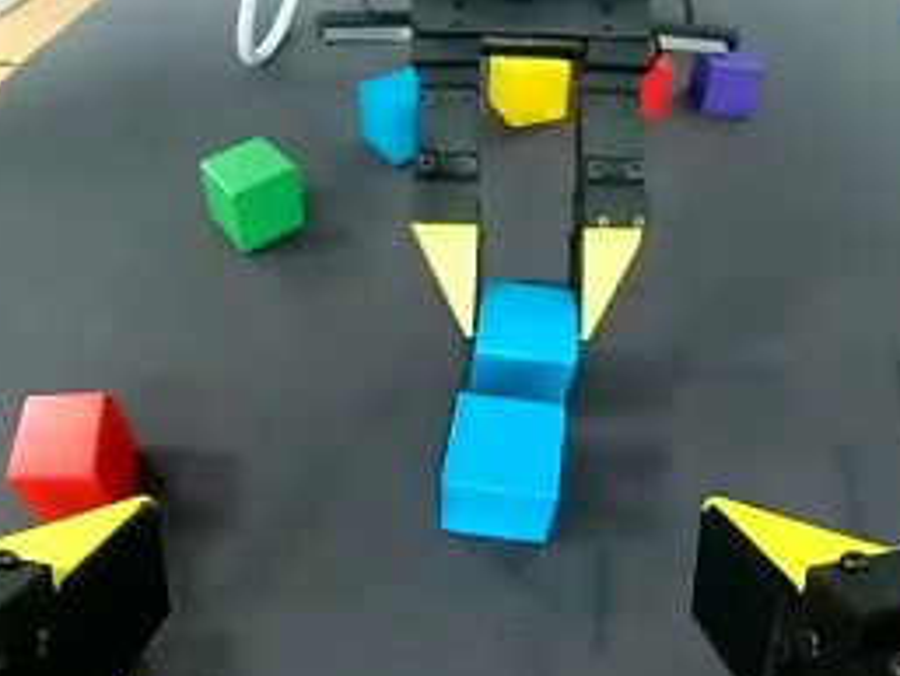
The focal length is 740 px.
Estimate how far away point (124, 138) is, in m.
0.357
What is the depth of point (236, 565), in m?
0.191
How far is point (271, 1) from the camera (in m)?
0.482
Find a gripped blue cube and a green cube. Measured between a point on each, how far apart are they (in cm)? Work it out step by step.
Gripped blue cube: pixel (530, 327), depth ≈ 22.3 cm
Green cube: pixel (250, 180), depth ≈ 27.8 cm
Gap across the image ≈ 11.4 cm
Depth gap = 27.8 - 22.3 = 5.5 cm
Distance = sqrt(gap across the image^2 + depth gap^2) = sqrt(11.4^2 + 5.5^2) = 12.7 cm
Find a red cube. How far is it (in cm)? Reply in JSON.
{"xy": [71, 467], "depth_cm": 17.8}
